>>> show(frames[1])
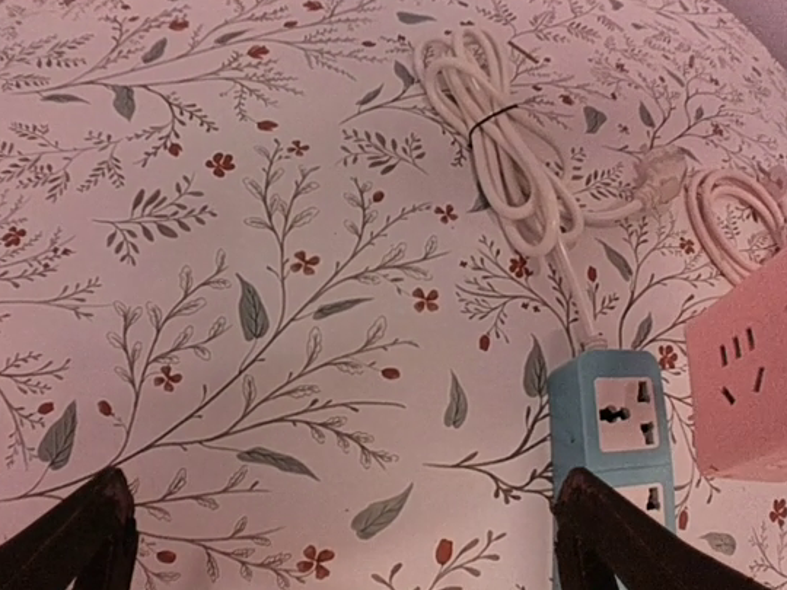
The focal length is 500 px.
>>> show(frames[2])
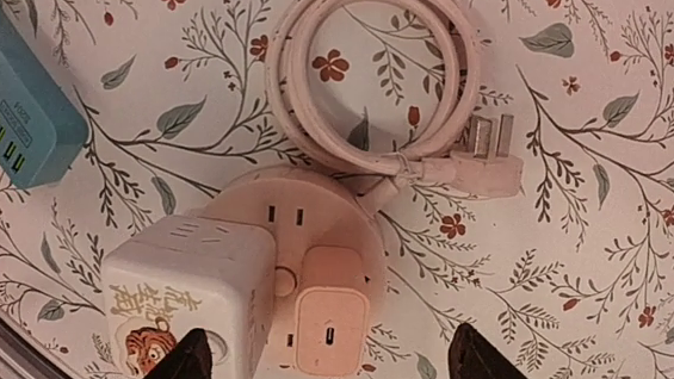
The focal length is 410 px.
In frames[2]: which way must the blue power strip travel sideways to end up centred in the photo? right
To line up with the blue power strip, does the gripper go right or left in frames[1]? right
